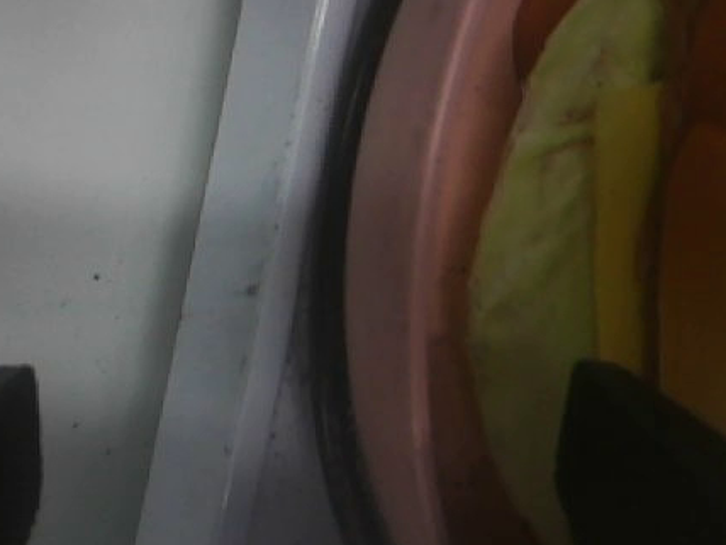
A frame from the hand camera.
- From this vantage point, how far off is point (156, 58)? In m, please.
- 0.182 m.
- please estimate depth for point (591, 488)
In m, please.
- 0.116 m.
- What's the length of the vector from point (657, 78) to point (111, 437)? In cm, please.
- 13.8 cm.
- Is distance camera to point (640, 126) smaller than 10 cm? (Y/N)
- N.
